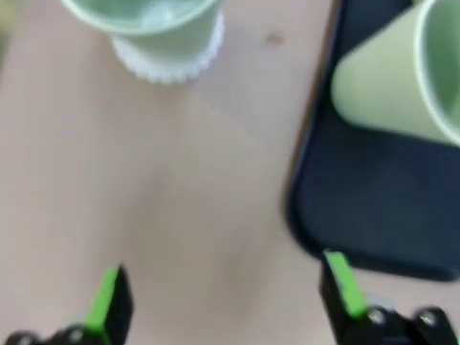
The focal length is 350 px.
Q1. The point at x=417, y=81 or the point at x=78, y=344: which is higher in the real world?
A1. The point at x=78, y=344 is higher.

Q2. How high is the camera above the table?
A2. The camera is at 29.9 centimetres.

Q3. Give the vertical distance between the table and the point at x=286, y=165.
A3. Its height is 0.0 centimetres.

